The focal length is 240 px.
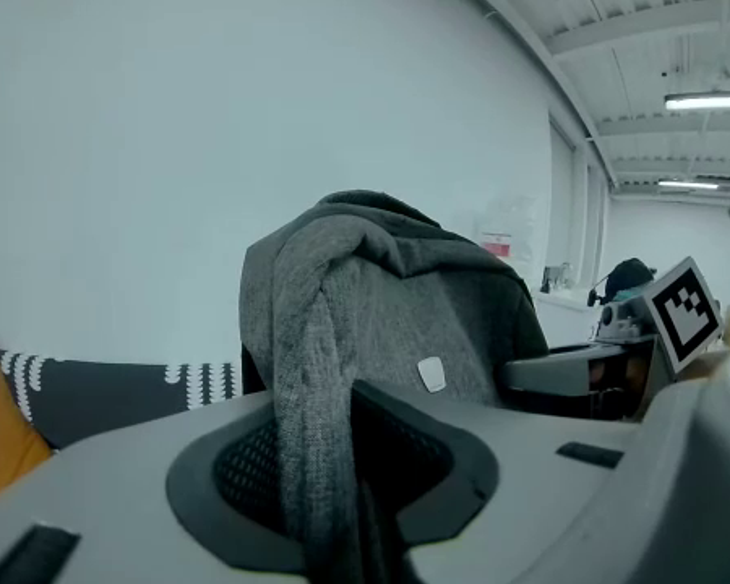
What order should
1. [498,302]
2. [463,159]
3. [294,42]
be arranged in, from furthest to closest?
1. [463,159]
2. [294,42]
3. [498,302]

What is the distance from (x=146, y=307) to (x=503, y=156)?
1.842 meters

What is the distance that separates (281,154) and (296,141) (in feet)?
0.221

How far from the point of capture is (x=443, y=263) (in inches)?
6.59

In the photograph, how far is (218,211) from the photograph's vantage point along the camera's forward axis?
23.66 inches

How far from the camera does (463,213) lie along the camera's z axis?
1.139m

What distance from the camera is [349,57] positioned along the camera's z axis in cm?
65.7

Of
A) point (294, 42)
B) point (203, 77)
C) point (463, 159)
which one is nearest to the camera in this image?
point (203, 77)

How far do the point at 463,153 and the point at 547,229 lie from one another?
127.2cm

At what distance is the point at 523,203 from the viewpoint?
3.290 feet

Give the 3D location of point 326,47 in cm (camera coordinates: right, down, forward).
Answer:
(-11.0, -86.0, 60.5)

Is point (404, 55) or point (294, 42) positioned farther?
point (404, 55)

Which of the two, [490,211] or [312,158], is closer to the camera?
[312,158]

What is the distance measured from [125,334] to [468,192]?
1506 millimetres

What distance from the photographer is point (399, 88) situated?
0.795 m

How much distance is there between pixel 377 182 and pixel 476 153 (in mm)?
674

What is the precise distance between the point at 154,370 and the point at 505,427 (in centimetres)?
87.2

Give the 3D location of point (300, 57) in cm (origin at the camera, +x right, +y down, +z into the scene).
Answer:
(-19.5, -77.9, 57.5)

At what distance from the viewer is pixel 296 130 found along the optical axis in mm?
649

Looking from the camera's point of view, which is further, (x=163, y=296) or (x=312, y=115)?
(x=312, y=115)

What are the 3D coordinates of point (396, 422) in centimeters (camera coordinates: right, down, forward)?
(1.1, 4.3, 7.9)

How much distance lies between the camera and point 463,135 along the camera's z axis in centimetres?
103.4

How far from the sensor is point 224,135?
54.5 centimetres
